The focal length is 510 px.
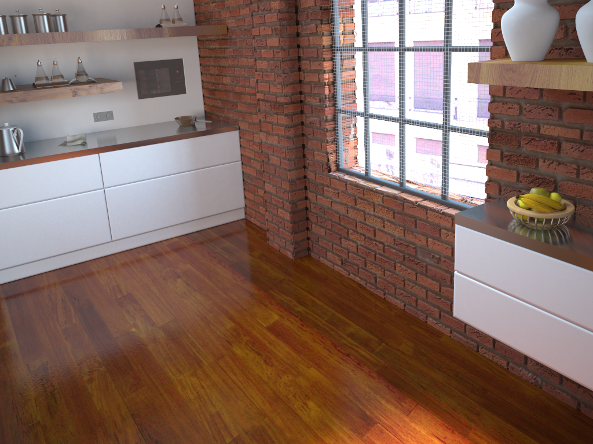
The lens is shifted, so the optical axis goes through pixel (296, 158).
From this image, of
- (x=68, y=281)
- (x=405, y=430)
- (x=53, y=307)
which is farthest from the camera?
(x=68, y=281)

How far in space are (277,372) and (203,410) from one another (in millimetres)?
399

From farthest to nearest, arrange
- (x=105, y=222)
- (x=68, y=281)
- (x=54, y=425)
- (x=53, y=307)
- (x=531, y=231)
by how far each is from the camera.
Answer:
(x=105, y=222)
(x=68, y=281)
(x=53, y=307)
(x=54, y=425)
(x=531, y=231)

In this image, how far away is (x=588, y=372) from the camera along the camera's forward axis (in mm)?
1726

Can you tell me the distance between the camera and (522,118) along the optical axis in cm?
215

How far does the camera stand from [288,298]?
3198mm

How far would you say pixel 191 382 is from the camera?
97.4 inches

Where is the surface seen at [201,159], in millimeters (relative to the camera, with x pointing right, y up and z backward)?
(-794, -15, -4271)

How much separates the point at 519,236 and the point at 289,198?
1.97 meters

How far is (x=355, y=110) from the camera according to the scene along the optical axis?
322 centimetres

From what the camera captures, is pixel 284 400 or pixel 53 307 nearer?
pixel 284 400

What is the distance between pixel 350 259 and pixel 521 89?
167 cm

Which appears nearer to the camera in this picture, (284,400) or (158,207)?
(284,400)

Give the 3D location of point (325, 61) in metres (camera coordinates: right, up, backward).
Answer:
(0.19, 0.61, -3.24)

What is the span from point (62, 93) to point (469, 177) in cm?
488

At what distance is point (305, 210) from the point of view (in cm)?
372

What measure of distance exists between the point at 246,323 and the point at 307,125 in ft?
4.49

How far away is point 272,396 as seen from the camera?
2.35 metres

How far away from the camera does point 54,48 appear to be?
4.16 m

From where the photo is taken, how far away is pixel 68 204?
3.74 meters

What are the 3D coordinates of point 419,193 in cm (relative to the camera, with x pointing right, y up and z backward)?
(68, -20, -283)

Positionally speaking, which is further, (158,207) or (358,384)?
(158,207)

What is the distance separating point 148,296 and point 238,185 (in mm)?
1431
